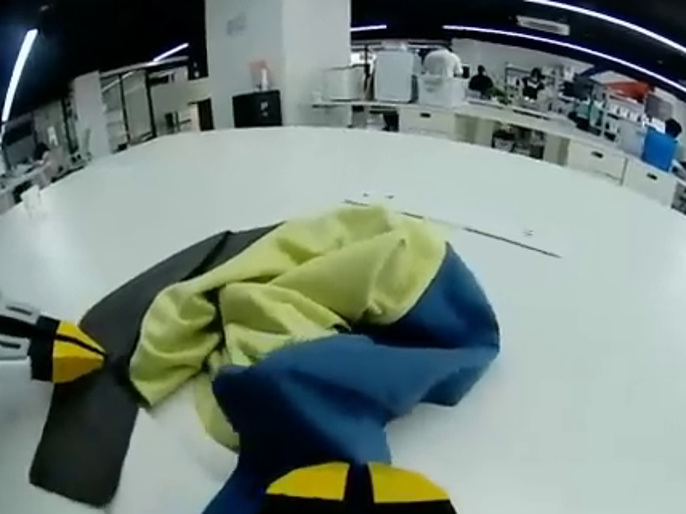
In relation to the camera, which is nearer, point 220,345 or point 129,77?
point 220,345

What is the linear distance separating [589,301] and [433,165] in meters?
0.46

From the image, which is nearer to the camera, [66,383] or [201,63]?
[66,383]

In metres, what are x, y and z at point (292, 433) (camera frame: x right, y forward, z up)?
(-0.020, 0.115, -0.067)

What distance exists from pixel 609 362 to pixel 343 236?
246 millimetres

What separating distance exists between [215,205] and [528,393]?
479 millimetres

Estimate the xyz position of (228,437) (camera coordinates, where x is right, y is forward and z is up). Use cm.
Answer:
(-6.6, 16.4, -10.1)

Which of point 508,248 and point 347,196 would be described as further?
point 347,196

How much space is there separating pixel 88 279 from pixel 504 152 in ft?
3.21

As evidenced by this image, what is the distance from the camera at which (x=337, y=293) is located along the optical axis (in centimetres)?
21.9

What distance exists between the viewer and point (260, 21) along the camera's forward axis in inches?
86.95

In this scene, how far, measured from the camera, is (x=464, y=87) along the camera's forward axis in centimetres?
217.5

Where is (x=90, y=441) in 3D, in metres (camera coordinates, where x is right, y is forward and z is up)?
(-0.167, 0.150, -0.111)

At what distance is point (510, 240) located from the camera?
373 millimetres

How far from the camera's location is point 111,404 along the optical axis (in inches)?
7.01

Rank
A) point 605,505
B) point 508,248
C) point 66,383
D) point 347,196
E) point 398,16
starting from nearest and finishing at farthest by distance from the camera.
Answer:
point 605,505 < point 66,383 < point 508,248 < point 347,196 < point 398,16

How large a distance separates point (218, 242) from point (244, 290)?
184 mm

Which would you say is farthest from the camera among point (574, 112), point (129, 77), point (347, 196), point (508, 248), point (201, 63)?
point (129, 77)

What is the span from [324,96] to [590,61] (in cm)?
564.0

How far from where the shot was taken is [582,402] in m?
0.17

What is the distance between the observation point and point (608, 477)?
12.0 centimetres

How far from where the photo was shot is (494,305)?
26.8 cm

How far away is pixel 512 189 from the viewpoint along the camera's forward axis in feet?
1.79
